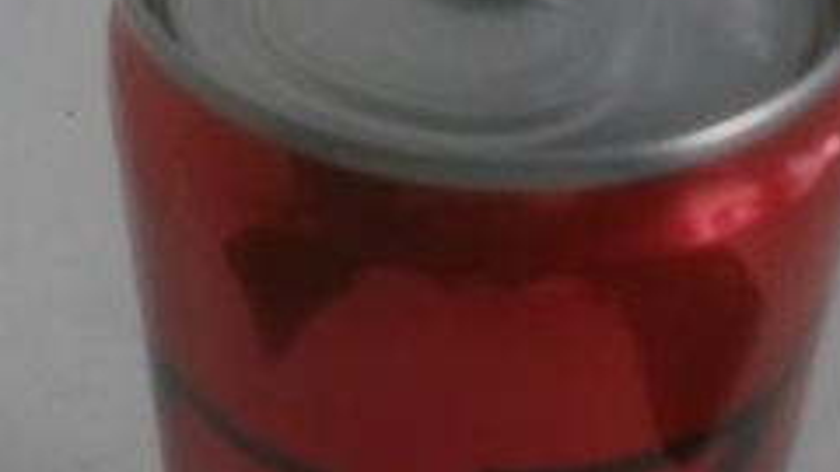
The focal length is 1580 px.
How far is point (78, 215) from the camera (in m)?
0.302
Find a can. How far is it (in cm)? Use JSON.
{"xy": [491, 253], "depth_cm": 9.7}
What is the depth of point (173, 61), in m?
0.100
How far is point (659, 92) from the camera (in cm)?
10.8
